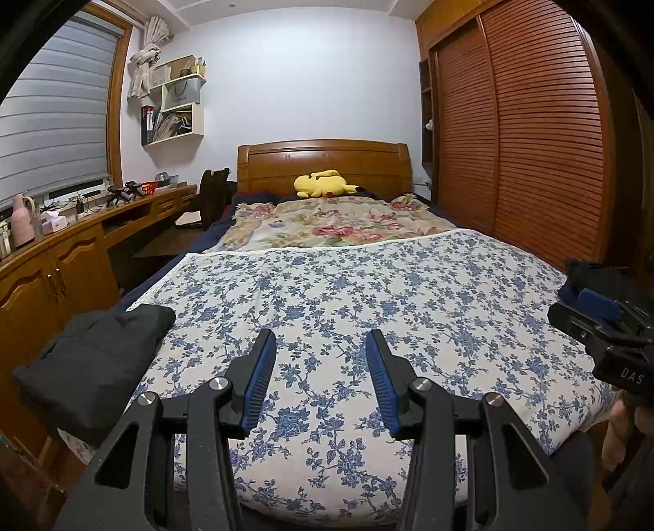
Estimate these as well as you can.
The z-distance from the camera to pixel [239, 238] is 4 feet.
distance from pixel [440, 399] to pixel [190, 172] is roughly 8 feet
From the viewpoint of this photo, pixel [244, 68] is 5 feet away.
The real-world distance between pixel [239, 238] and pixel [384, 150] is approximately 5 feet.
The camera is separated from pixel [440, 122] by 5 feet.
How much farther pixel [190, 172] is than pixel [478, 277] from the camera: 4 feet.
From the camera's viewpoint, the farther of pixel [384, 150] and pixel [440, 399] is pixel [384, 150].
